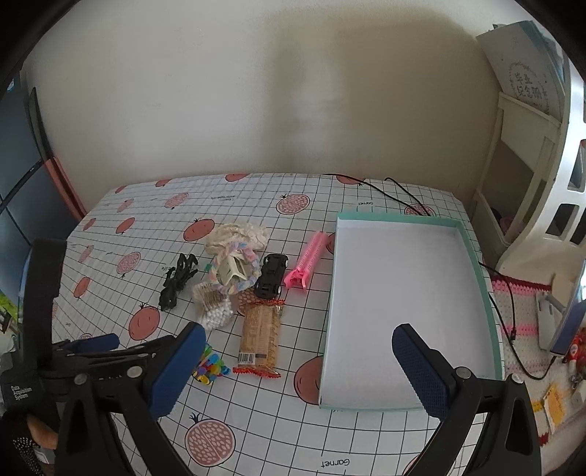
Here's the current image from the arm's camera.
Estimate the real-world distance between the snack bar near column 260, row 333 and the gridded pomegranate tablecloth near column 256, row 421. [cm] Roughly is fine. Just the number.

11

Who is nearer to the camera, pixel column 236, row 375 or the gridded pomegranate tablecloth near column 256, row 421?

gridded pomegranate tablecloth near column 256, row 421

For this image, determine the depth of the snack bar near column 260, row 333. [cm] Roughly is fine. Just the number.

25

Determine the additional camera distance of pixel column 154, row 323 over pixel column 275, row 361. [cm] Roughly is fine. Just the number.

5

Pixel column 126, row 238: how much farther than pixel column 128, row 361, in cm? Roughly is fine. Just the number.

34

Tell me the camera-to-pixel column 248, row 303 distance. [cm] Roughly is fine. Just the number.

28

